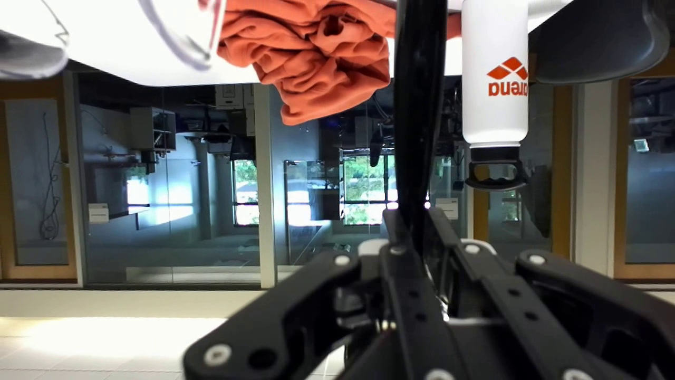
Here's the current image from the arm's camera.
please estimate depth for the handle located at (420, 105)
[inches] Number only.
5.6
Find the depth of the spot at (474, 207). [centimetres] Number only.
433.4
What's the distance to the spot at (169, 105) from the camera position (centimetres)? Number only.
462.5
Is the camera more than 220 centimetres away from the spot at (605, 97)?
Yes.
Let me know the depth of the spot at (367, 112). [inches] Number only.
207.9
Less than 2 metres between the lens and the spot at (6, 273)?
No.
